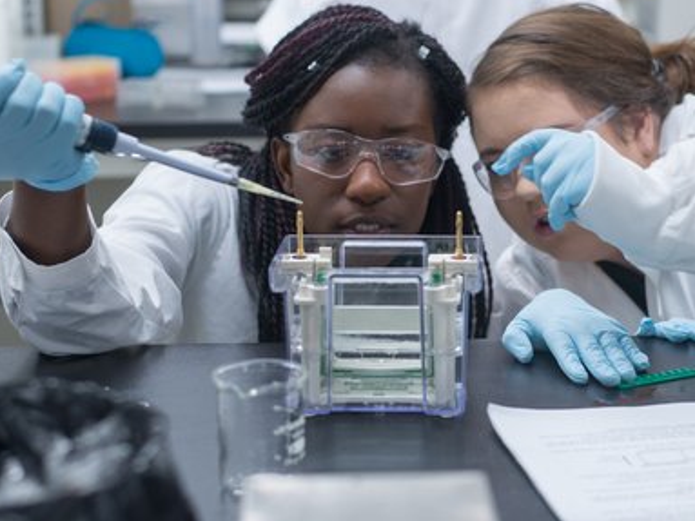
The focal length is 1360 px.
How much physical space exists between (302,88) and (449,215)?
253mm

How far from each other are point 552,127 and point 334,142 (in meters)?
0.27

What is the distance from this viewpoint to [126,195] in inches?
63.8

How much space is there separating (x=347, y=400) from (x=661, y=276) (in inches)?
25.7

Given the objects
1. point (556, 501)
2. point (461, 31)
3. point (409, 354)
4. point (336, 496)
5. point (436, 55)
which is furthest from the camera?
point (461, 31)

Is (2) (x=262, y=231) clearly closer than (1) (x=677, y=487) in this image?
No

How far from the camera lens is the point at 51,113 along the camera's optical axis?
46.2 inches

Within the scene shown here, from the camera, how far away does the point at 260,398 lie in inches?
40.4

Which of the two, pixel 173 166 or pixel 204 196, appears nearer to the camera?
pixel 173 166

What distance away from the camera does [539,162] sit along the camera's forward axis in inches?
53.5

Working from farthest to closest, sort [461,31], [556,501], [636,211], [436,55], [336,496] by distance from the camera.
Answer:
[461,31] > [436,55] > [636,211] > [556,501] > [336,496]

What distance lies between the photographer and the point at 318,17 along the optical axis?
5.35 ft

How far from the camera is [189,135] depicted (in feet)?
8.53

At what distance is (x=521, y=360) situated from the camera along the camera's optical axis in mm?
1282

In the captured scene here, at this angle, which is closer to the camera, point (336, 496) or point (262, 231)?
point (336, 496)

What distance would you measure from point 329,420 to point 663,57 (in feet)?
3.03

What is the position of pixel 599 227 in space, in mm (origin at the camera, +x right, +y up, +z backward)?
(255, 33, -1365)

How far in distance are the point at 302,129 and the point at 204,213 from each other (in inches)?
6.6

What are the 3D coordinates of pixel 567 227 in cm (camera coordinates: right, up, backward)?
(27, 4, -168)

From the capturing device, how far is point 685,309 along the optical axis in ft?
5.33

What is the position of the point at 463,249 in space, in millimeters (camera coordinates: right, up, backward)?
(101, 9, -1177)

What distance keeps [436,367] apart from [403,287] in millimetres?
71

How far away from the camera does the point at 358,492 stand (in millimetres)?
669
